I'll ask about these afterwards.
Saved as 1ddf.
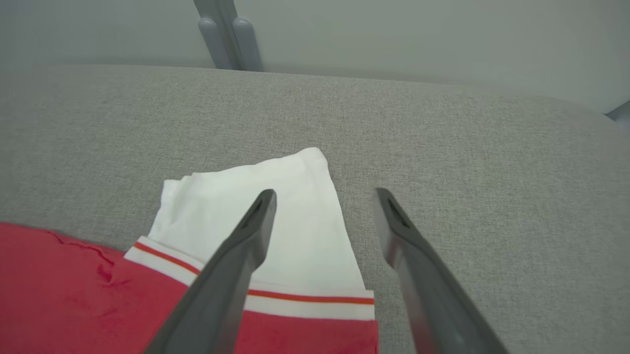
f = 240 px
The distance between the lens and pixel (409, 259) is seven centimetres.
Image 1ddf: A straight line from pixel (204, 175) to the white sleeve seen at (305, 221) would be nine centimetres long.
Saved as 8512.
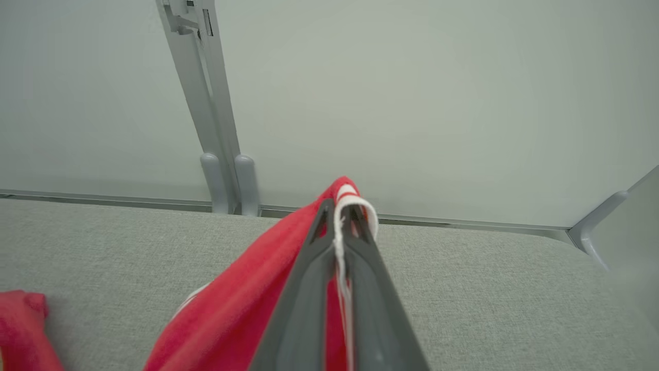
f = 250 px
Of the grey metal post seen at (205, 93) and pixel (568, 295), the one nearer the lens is pixel (568, 295).
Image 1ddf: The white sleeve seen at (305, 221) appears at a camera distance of eighteen centimetres.
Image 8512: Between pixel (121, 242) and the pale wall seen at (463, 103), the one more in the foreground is pixel (121, 242).
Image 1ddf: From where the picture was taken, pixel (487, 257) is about eighteen centimetres away.
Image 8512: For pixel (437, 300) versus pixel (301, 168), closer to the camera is pixel (437, 300).
